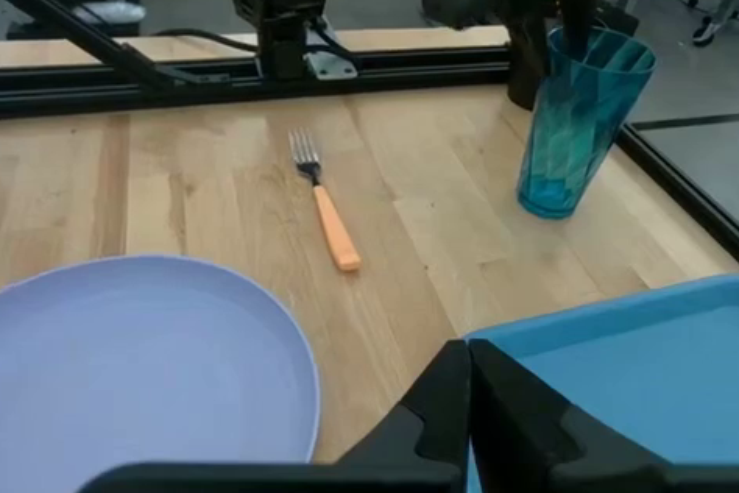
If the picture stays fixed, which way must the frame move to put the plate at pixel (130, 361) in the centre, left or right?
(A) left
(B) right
A
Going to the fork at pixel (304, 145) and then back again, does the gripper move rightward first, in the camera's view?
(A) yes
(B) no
B
